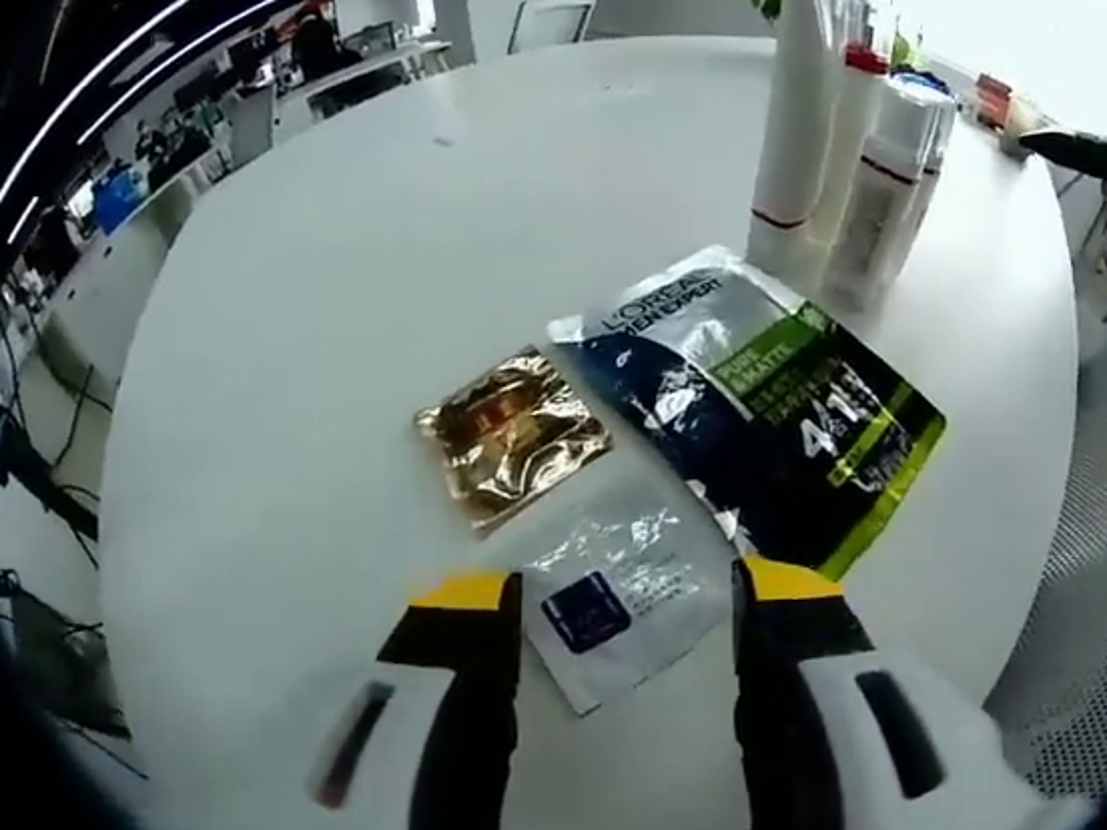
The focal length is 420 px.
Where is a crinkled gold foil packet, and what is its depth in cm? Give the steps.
Pixel: (514, 434)
Edge pixels: (446, 476), (575, 391)
Size in the image = √((575 - 446)² + (476 - 391)²) = 154 px
Actual size ≈ 6.3 cm
Depth = focal length · actual size / size in the image = 420 · 6.3 / 154 = 17.2 cm
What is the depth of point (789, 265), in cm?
21.5
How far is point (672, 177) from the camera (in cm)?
29.7
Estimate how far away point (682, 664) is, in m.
0.109
